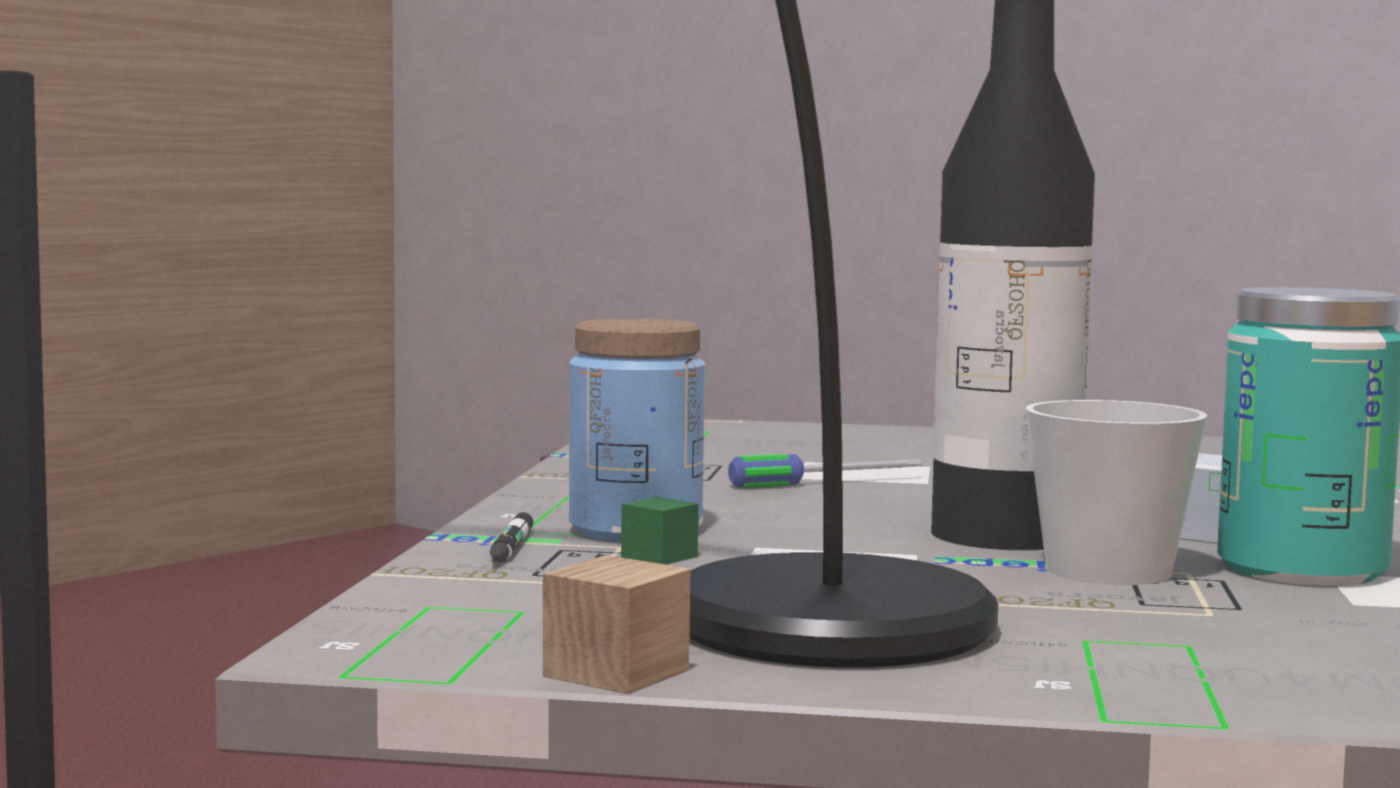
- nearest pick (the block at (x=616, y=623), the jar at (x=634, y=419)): The block
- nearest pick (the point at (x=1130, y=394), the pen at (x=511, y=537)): The pen at (x=511, y=537)
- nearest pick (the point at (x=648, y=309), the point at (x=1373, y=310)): The point at (x=1373, y=310)
